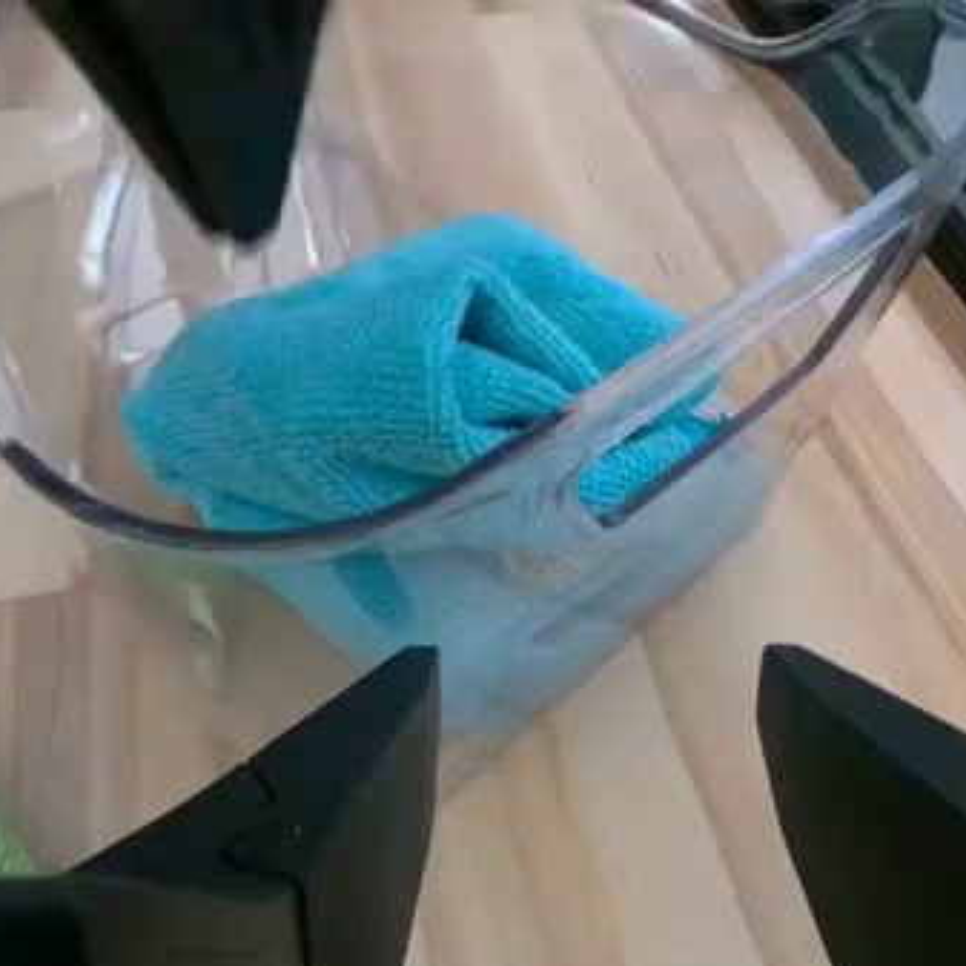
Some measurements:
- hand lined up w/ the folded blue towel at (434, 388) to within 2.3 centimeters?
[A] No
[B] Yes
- A
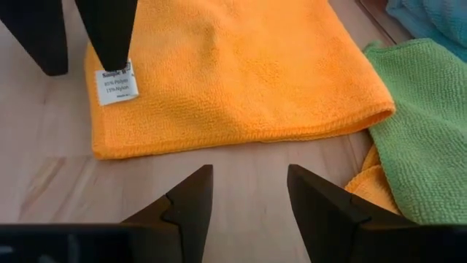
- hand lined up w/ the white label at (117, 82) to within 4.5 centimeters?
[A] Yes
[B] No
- B
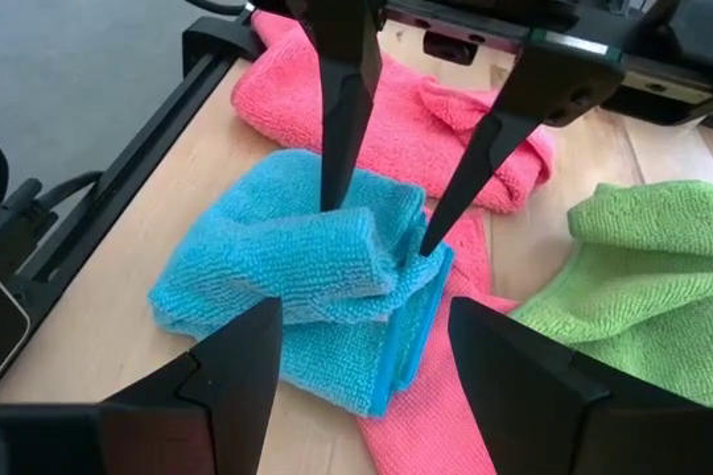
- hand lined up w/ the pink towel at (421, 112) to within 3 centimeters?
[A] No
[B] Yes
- A
